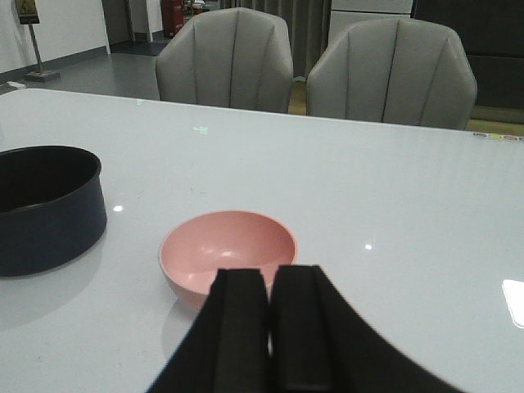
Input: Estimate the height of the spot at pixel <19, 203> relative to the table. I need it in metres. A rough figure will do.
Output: 0.02 meters
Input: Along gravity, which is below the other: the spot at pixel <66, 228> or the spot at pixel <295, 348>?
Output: the spot at pixel <66, 228>
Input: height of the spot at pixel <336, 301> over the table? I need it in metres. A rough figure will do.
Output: 0.23 meters
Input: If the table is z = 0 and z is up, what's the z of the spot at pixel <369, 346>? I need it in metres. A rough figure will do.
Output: 0.23 meters
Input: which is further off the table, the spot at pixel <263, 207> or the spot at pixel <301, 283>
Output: the spot at pixel <301, 283>
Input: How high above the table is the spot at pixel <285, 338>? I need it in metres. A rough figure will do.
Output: 0.23 meters
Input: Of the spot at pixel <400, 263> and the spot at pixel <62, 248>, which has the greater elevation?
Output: the spot at pixel <62, 248>
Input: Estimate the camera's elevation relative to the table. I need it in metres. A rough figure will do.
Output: 0.30 meters
